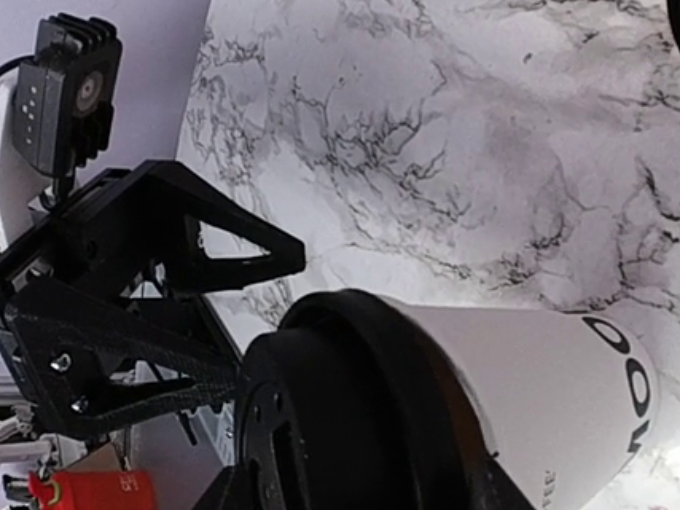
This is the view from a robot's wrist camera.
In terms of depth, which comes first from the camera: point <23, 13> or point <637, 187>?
point <637, 187>
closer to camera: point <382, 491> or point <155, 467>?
point <382, 491>
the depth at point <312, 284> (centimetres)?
35.7
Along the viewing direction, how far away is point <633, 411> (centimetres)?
14.5
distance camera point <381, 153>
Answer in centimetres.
29.9
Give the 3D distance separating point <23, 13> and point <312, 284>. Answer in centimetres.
45.8
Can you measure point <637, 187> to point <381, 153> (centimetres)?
15.3
